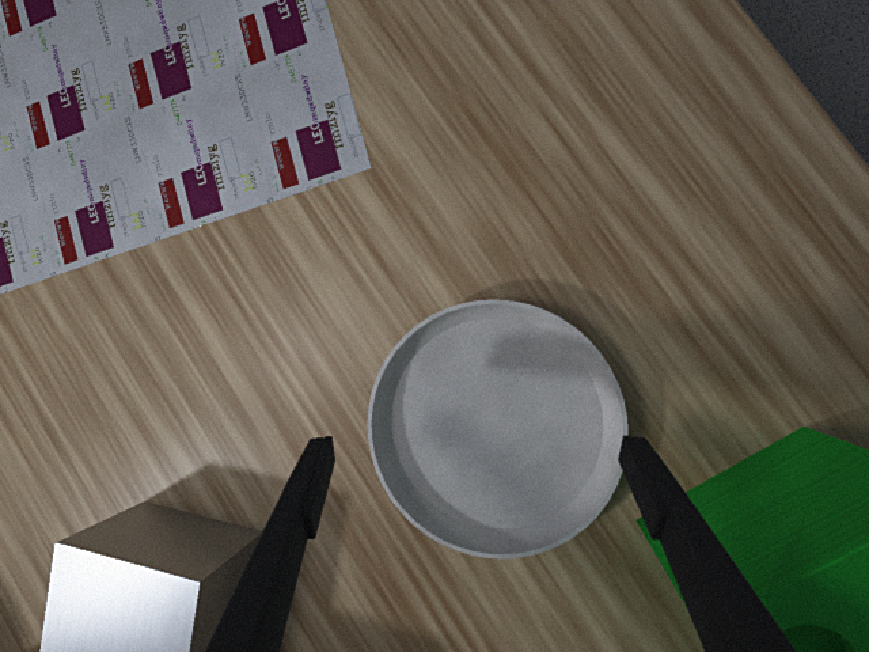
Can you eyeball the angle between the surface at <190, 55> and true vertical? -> about 90 deg
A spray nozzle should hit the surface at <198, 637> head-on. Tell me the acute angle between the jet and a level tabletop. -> about 0 deg
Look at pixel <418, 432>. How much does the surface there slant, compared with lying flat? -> about 0 deg
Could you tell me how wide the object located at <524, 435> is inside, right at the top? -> about 92 millimeters
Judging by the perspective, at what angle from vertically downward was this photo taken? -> about 10 deg
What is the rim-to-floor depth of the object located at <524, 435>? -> about 11 millimeters
